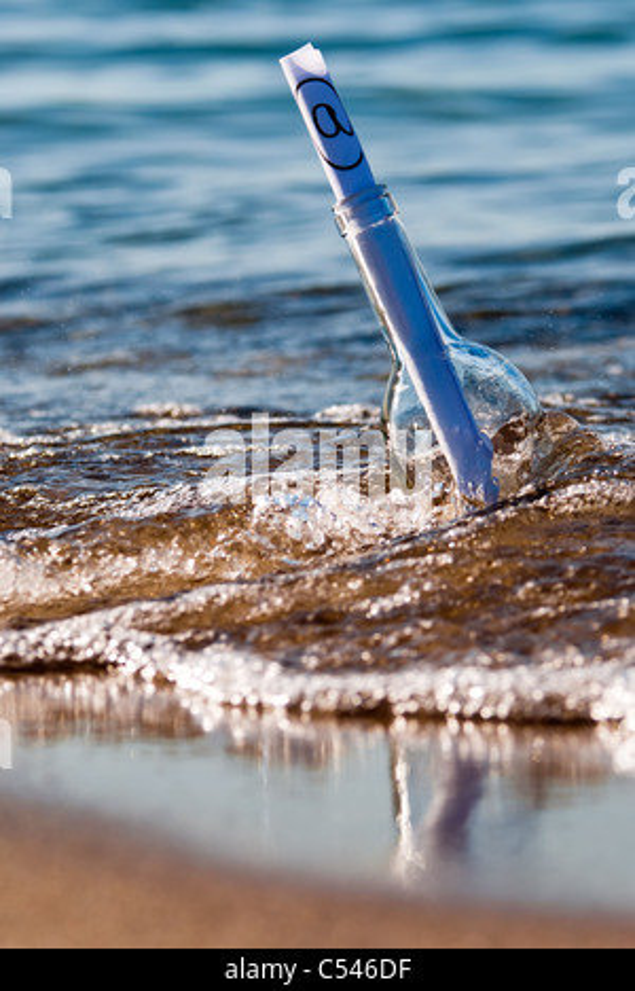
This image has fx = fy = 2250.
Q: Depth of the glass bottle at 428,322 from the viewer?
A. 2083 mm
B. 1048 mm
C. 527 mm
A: B. 1048 mm
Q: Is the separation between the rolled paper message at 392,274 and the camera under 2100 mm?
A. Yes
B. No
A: A. Yes
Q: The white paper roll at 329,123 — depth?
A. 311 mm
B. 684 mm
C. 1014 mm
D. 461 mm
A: C. 1014 mm
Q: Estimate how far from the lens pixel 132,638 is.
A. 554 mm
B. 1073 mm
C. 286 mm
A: B. 1073 mm
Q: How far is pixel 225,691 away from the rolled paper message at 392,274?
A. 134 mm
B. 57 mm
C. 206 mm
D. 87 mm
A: C. 206 mm
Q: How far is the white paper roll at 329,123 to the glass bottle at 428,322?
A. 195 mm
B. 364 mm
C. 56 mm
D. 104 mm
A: D. 104 mm
